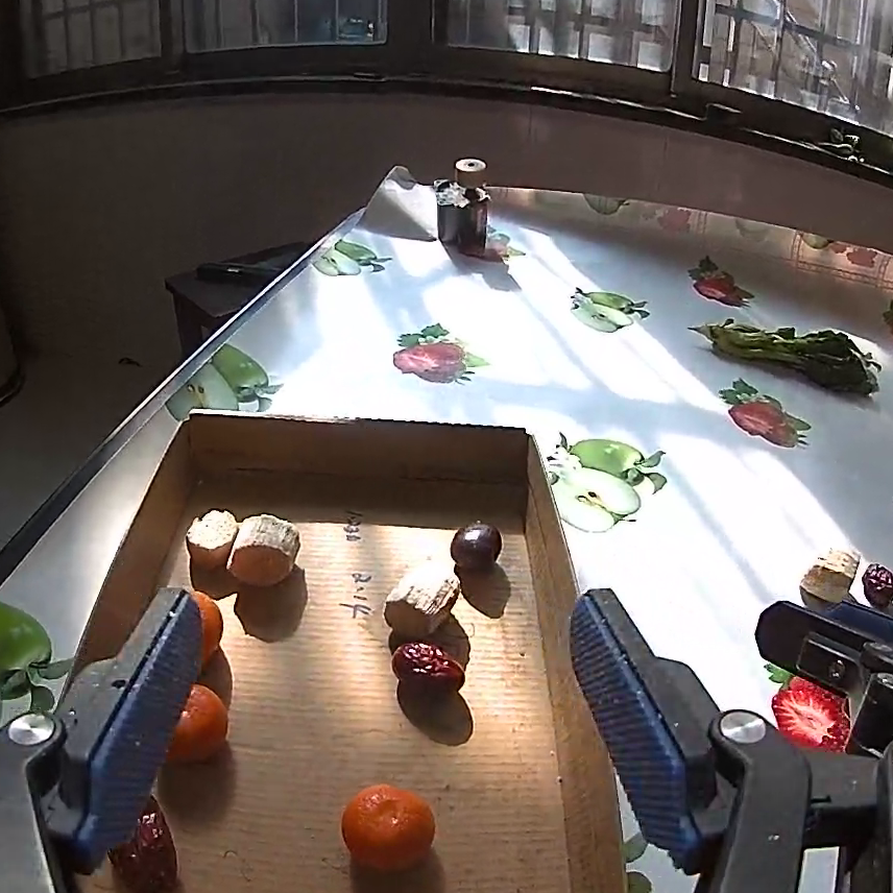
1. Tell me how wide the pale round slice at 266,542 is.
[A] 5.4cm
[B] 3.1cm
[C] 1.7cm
B
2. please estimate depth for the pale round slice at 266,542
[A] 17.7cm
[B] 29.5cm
B
